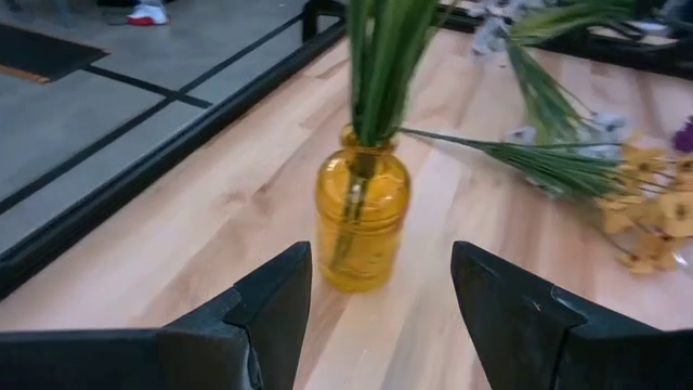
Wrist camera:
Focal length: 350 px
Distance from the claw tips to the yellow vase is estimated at 107mm.
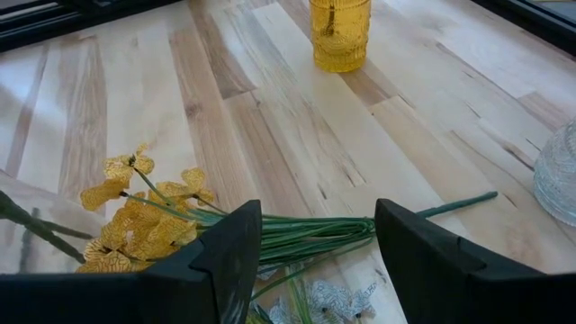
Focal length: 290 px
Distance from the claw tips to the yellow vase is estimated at 249mm.
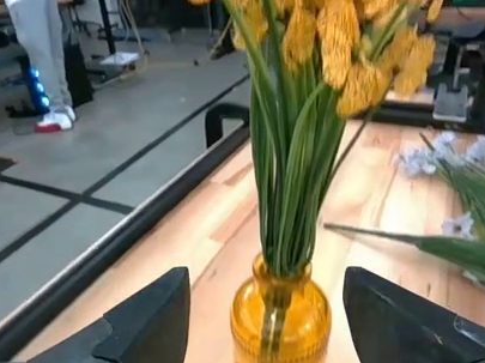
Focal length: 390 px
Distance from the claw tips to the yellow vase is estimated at 124mm.
